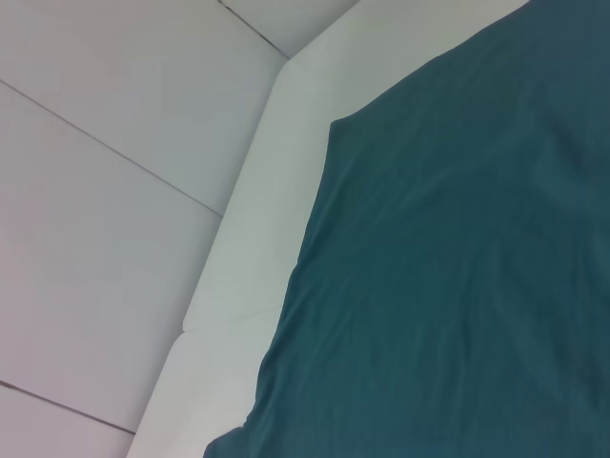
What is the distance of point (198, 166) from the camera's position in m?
1.020

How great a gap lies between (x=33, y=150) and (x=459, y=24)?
2.047 ft

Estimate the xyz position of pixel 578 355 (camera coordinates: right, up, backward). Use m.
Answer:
(0.164, -0.076, -0.357)

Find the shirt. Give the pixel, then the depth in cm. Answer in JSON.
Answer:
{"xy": [458, 268], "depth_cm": 47.8}

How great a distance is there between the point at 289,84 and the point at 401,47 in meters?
0.350

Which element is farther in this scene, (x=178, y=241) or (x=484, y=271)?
(x=178, y=241)

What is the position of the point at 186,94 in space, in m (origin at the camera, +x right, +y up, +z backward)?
(-0.223, 0.244, -1.038)

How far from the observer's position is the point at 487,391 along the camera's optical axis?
1.297ft

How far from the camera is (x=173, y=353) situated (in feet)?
2.860

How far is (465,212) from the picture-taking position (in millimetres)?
508

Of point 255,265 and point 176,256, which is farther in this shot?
point 176,256

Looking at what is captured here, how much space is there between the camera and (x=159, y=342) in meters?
0.901

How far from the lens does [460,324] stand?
0.445m

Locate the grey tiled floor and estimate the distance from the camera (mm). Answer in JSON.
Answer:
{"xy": [105, 210], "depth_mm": 903}

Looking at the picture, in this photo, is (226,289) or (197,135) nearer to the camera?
(226,289)

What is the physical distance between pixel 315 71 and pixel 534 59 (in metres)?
0.526

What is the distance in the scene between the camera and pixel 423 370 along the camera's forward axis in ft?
1.477

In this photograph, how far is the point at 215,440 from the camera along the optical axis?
0.640m

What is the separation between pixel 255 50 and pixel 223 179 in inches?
11.56
